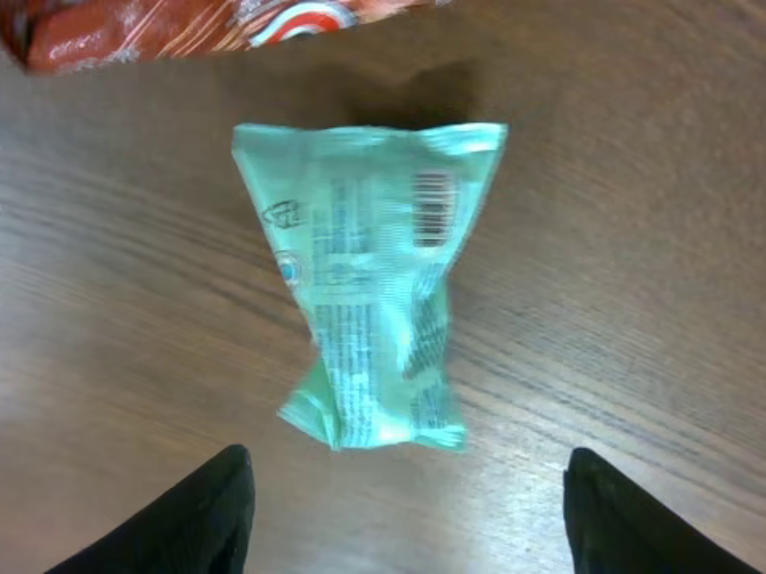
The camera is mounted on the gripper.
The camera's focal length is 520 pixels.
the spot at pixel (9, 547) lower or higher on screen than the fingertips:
lower
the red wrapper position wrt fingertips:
left 4 inches; up 3 inches; forward 4 inches
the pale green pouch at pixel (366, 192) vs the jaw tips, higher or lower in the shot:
higher
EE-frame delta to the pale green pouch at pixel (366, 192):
left 0 inches; up 1 inch; forward 3 inches
